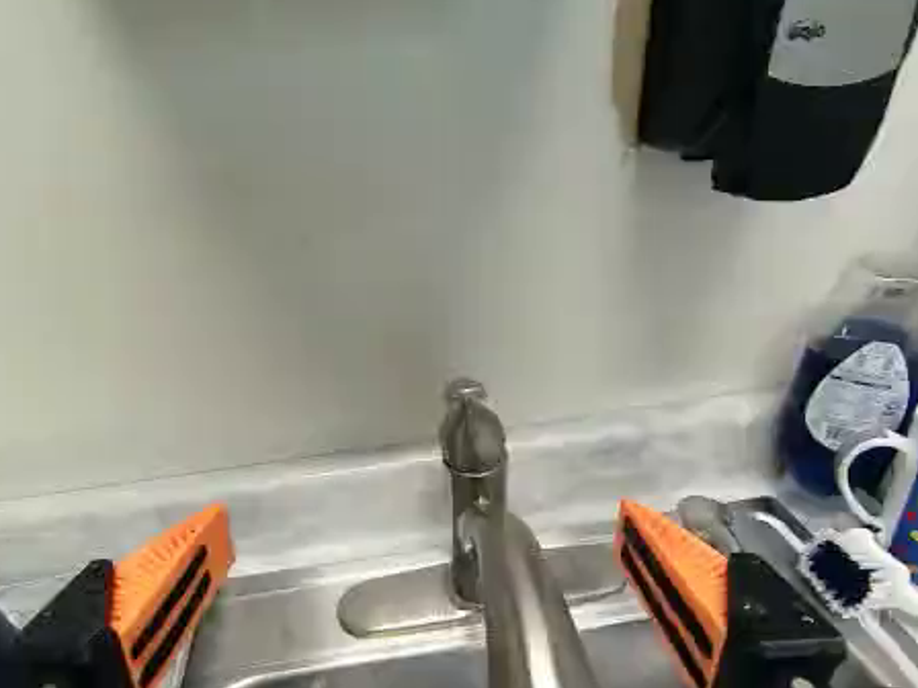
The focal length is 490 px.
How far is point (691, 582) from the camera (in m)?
0.130
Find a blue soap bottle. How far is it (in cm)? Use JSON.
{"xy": [875, 345], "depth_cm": 37.8}
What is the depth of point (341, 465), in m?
0.469
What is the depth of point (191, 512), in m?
0.466
